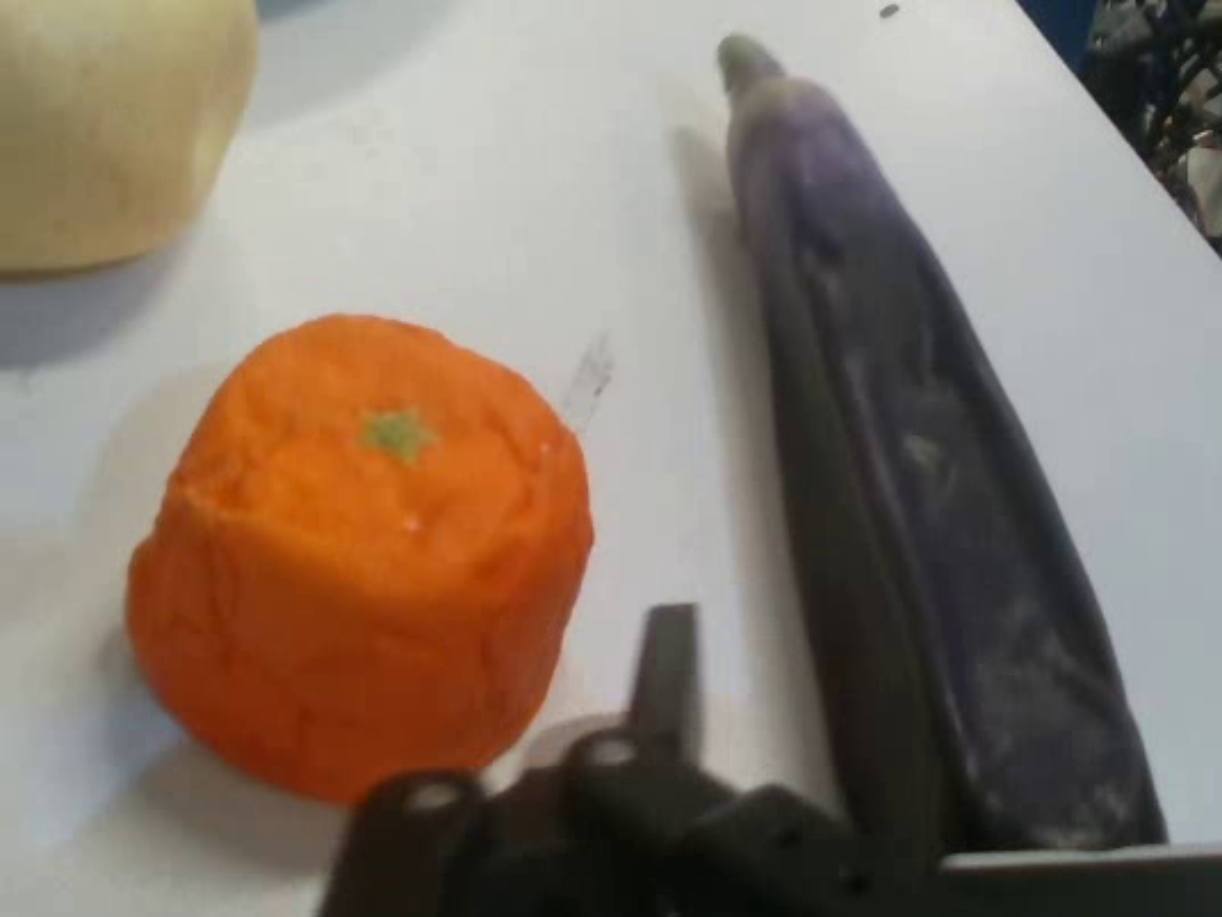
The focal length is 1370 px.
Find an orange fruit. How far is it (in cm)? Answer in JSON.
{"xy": [363, 541], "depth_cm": 17.0}
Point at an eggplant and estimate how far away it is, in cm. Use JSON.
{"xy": [915, 448], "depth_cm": 24.5}
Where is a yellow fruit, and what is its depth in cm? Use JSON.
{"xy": [90, 62], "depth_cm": 20.2}
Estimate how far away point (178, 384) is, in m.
0.234
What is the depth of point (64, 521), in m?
0.212
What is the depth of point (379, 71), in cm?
29.7
